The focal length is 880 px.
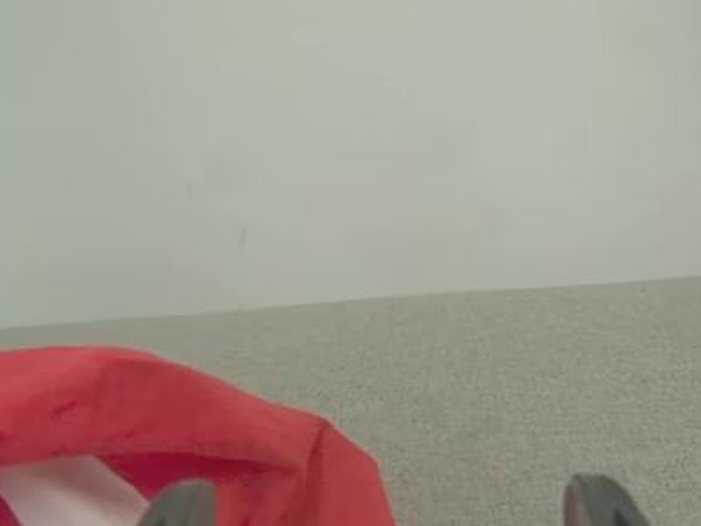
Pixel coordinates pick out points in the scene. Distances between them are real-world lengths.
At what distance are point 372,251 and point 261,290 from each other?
8.8 centimetres

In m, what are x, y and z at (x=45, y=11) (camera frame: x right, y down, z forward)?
(-0.195, -0.156, 0.638)

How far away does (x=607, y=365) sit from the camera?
364mm

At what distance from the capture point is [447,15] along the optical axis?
61.9 cm

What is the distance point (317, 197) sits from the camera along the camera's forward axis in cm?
65.5

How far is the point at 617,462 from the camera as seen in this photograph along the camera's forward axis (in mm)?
290

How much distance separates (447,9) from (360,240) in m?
0.160

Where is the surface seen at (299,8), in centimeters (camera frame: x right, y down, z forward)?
(-3.0, -15.9, 62.6)

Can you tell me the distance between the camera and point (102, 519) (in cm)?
20.6

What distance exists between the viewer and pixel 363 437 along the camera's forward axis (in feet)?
1.065

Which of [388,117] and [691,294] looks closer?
[691,294]

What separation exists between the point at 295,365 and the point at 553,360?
0.113 meters

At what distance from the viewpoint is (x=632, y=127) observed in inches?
24.64

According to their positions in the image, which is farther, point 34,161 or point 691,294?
point 34,161

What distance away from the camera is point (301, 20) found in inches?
24.69

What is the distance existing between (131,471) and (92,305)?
0.494m

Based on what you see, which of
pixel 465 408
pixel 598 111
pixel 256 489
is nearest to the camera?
pixel 256 489

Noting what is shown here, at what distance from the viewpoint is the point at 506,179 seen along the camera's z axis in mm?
642

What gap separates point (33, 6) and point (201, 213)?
162mm

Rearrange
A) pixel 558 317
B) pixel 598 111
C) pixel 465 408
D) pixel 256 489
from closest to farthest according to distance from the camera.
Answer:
pixel 256 489 → pixel 465 408 → pixel 558 317 → pixel 598 111

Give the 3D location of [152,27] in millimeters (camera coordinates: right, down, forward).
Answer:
(-126, -147, 636)

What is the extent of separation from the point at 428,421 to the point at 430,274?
337 millimetres
